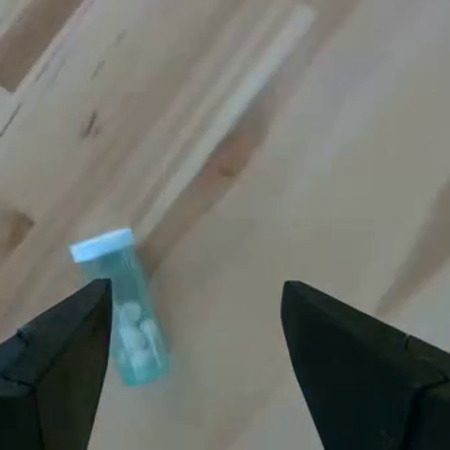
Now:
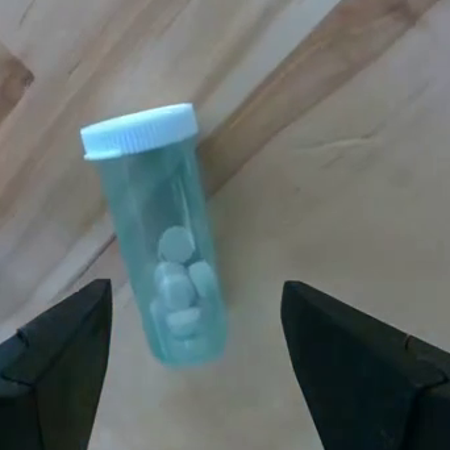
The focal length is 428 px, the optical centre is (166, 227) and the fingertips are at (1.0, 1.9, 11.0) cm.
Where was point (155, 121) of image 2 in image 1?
[113, 238]
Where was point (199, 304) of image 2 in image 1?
[150, 347]
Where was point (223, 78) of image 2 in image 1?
[145, 213]
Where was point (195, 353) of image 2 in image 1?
[151, 378]
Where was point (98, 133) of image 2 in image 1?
[80, 247]
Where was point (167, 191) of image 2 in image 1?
[123, 277]
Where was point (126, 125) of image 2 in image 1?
[95, 242]
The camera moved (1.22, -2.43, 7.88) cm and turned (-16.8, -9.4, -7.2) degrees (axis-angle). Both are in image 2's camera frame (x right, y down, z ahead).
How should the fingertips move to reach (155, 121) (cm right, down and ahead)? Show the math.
In image 1: (113, 238)
Lens distortion: small
With the camera's turn undone = (113, 238) rotated by (16.8, 9.4, 7.2) degrees = (190, 108)
Shift in x = 190 − 155 = 35 px
Pixels from centre = 190 − 166 = 24 px
Depth = (focal length × move right − pixels from centre × move ahead) / shift = (428 × 1.22 − 24 × 7.88) / 35 = (522.16 − 189.12) / 35 = 333.04 / 35 = 9.5 cm
Right of the camera = (x − centre x) × depth / focal length = (155 − 166) × 9.5 / 428 = -0.2 cm
Down from the camera = (y − centre y) × depth / focal length = (121 − 227) × 9.5 / 428 = -2.4 cm
From the fingertips = (right, down, depth) − fingertips = (-0.2, -2.4, 9.5) − (1.0, 1.9, 11.0) = (-1.2, -4.3, -1.5) cm
Between the fingers? no
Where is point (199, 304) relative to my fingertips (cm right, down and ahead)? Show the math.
In image 1: (150, 347)
Lens distortion: small
With the camera's turn undone = (150, 347) rotated by (16.8, 9.4, 7.2) degrees = (213, 220)
Shift in y = 220 − 304 = -84 px
Pixels from centre = 220 − 227 = -7 px
Depth = (focal length × move down − pixels from centre × move ahead) / shift = (428 × (-2.43) − (-7) × 7.88) / (-84) = (-1040.04 − (-55.16)) / (-84) = -984.88 / (-84) = 11.7 cm
Right of the camera = (x − centre x) × depth / focal length = (199 − 166) × 11.7 / 428 = 0.9 cm
Down from the camera = (y − centre y) × depth / focal length = (304 − 227) × 11.7 / 428 = 2.1 cm
From the fingertips = (right, down, depth) − fingertips = (0.9, 2.1, 11.7) − (1.0, 1.9, 11.0) = (-0.1, 0.2, 0.7) cm
Between the fingers? maybe
